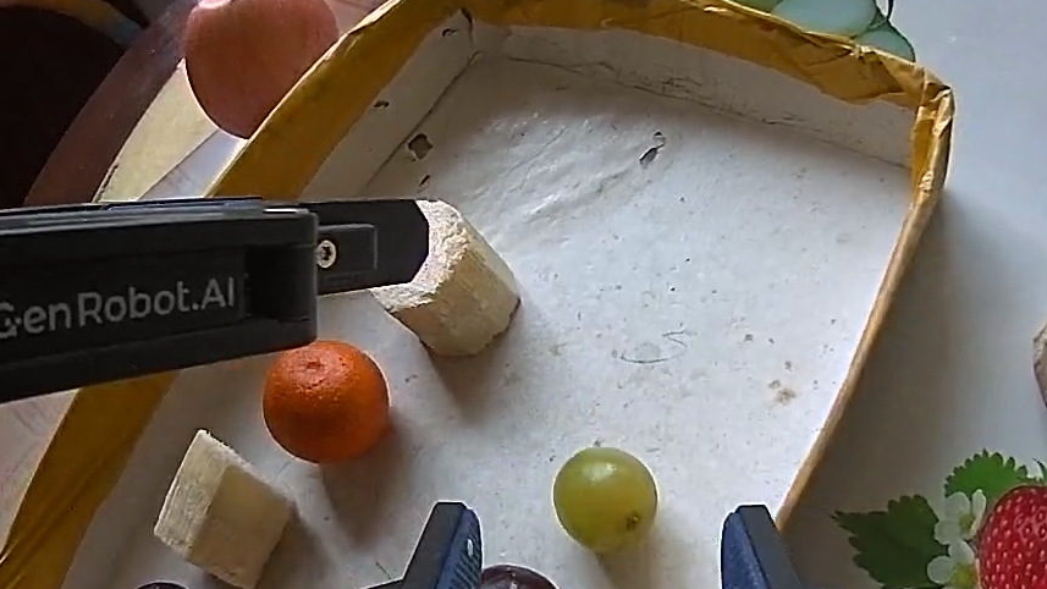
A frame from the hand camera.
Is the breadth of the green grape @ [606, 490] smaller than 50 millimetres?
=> yep
